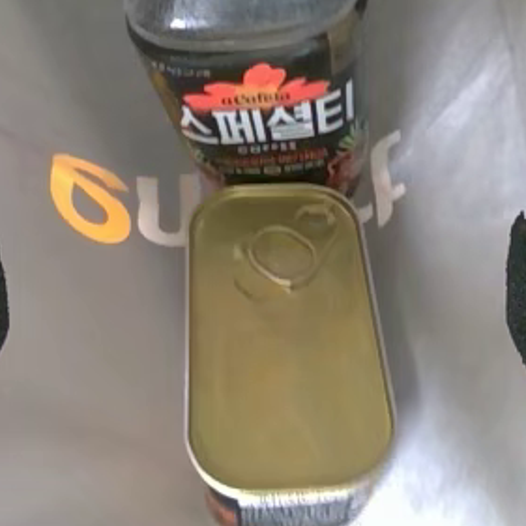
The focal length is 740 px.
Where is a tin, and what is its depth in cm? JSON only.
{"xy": [289, 367], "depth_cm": 20.8}
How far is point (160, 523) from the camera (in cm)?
24.2
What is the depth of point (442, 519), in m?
0.237
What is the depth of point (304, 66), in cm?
19.3
